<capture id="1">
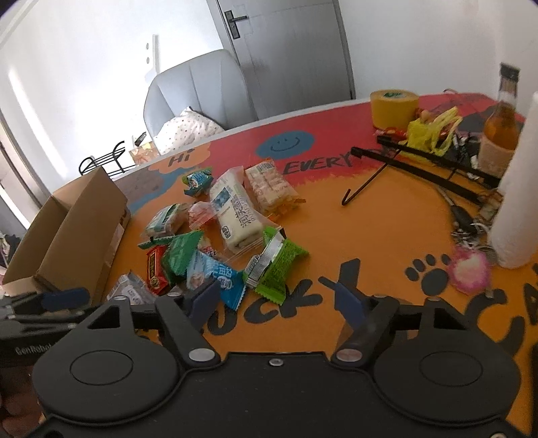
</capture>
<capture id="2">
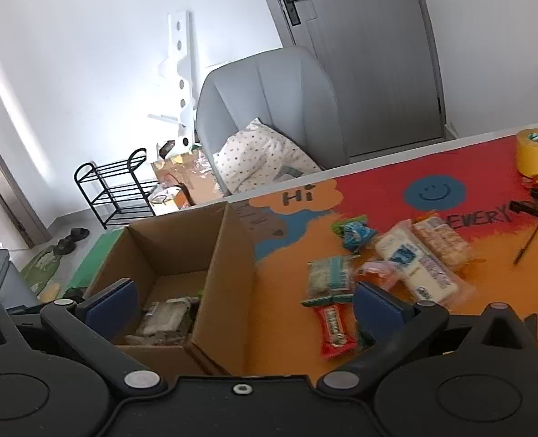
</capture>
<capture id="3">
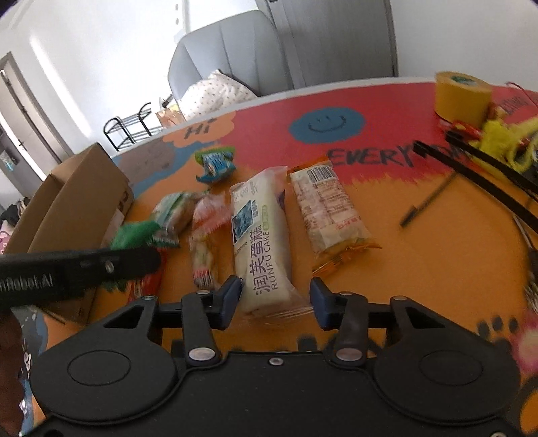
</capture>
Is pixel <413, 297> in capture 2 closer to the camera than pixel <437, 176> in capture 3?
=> No.
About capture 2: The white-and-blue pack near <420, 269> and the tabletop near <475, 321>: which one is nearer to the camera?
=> The tabletop.
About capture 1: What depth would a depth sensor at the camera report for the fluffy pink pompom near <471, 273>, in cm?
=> 16 centimetres.
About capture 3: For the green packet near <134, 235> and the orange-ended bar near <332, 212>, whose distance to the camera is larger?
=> The orange-ended bar.
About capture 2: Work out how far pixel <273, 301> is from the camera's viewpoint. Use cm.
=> 39 centimetres.
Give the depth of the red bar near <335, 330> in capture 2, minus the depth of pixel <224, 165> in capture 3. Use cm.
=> 5 centimetres.
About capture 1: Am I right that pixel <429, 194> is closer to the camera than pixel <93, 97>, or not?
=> Yes.
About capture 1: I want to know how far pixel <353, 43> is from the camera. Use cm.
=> 134 centimetres.
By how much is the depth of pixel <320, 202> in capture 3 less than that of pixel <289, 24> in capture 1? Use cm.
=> 117 centimetres.
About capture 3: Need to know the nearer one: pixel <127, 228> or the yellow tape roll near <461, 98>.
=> Pixel <127, 228>.
